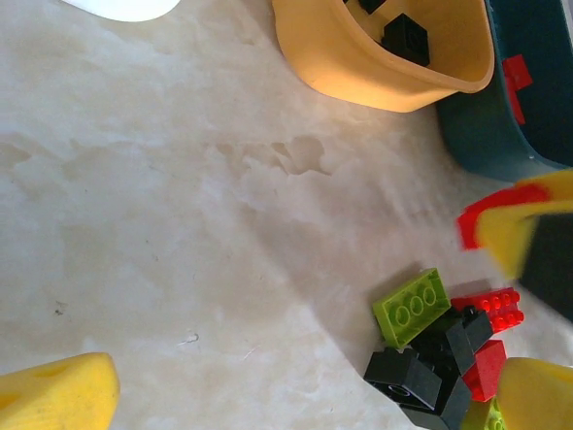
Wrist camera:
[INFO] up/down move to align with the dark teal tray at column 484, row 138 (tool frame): up by 10 millimeters
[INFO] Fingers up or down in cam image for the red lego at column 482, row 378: down
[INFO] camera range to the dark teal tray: 300 millimeters
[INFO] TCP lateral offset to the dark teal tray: right by 139 millimeters
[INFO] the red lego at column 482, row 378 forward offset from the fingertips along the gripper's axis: 117 millimeters
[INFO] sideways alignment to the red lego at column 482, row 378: right by 117 millimeters
